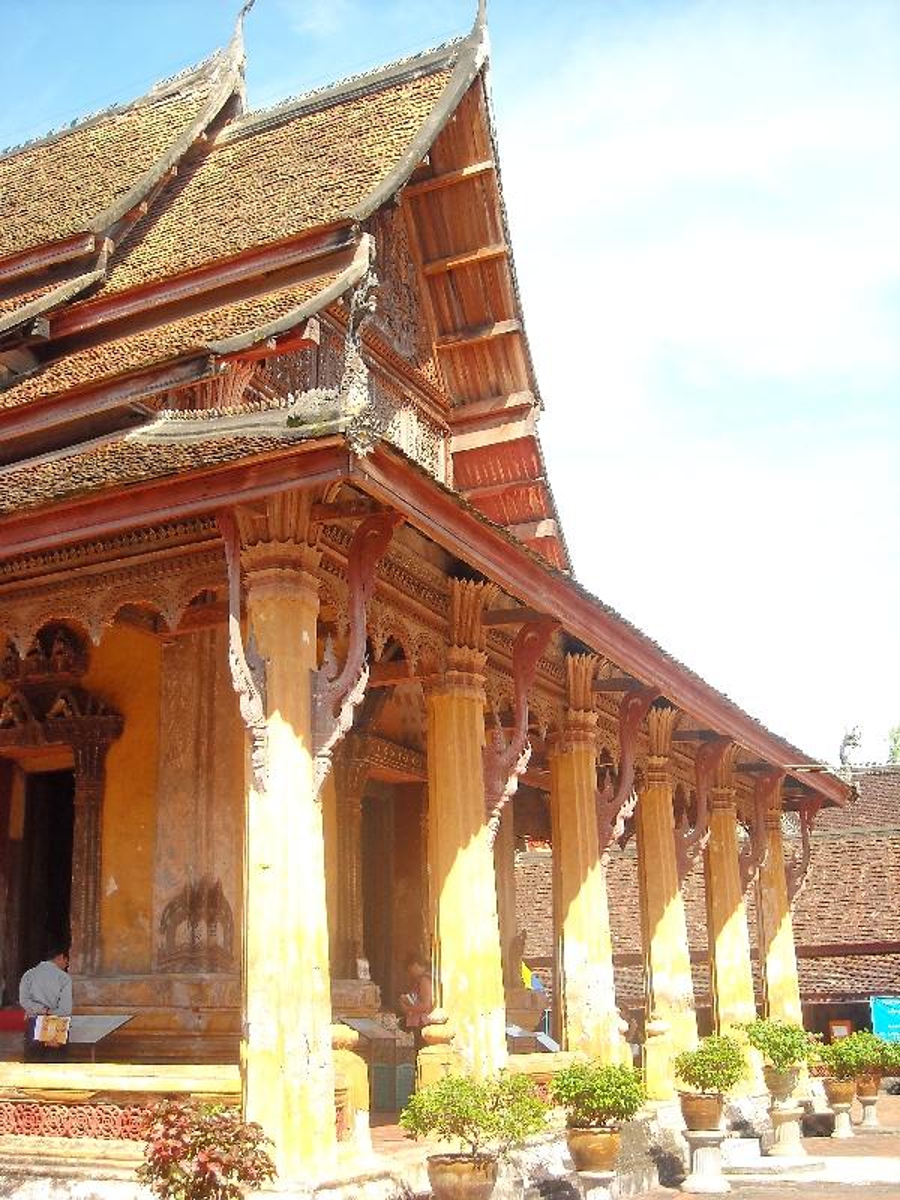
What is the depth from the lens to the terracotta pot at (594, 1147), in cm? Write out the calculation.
Edges: (568, 1149), (620, 1149)
Real size parallel to the image plane ~ 37.1 cm
Size in pixels = 620 - 568 = 52 px
Focal length ~ 1470 px
Depth = focal length * real size / size in pixels = 1470 * 37.1 / 52 = 1048.8 cm
